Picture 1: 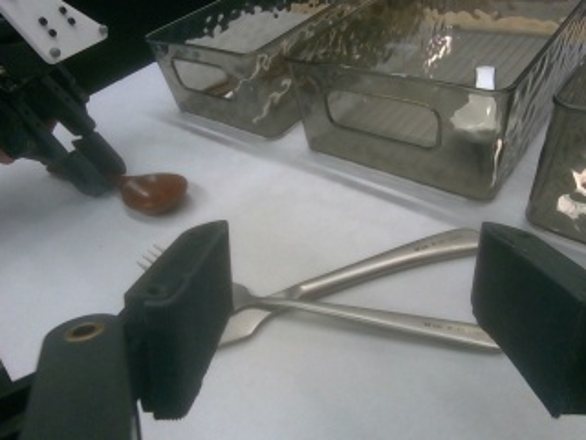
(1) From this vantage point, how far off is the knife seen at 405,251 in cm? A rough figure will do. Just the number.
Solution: 22
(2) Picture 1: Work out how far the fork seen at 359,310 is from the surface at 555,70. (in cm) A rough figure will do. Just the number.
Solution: 20
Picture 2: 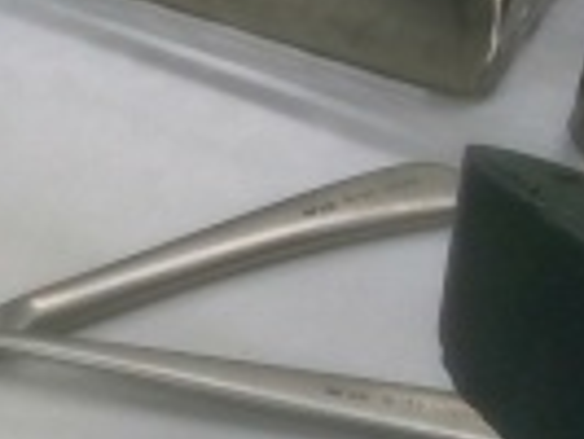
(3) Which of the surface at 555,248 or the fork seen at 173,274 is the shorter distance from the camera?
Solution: surface at 555,248
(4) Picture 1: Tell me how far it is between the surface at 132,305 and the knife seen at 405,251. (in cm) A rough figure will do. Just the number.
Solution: 18
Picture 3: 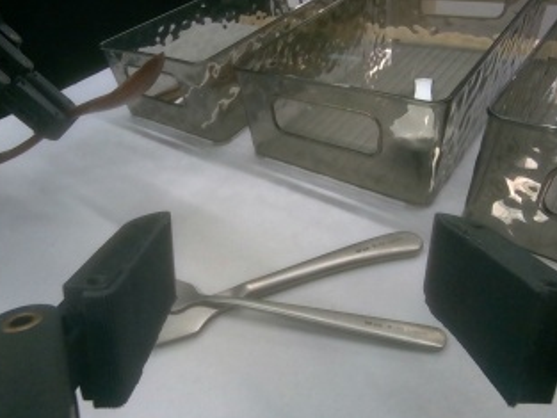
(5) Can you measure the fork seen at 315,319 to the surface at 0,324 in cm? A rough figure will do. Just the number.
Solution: 16
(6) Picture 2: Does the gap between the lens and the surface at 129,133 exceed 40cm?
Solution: nope
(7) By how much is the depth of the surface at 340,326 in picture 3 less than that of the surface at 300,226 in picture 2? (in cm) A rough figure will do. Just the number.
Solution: 3
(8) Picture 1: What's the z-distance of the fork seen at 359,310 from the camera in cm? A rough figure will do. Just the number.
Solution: 20
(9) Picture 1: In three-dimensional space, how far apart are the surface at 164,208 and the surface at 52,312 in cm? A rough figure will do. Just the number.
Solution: 10
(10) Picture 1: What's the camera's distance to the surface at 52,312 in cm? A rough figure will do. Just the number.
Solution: 26
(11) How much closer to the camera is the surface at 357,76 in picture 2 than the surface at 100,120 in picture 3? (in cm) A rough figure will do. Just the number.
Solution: 15
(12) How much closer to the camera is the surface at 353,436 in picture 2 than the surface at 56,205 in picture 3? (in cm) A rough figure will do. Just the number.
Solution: 11
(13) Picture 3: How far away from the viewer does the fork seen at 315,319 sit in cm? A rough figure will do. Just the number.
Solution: 20
